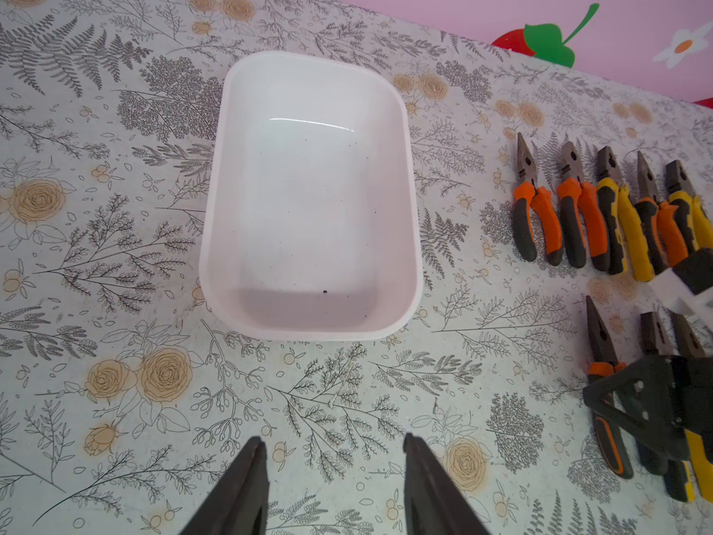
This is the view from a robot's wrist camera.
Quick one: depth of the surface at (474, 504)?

That's 23.7 cm.

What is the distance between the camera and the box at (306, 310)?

25.7 cm or so.

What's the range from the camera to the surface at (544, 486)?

Depth: 25.4 cm.

